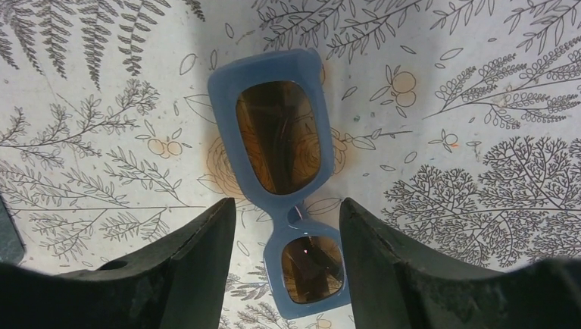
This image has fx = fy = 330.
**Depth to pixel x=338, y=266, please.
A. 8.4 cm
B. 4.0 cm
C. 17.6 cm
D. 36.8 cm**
C

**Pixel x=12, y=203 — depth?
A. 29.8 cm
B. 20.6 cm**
B

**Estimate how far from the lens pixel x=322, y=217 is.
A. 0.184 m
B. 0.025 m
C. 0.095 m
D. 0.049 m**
A

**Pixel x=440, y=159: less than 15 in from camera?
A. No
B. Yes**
B

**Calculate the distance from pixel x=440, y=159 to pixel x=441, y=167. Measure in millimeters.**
4 mm

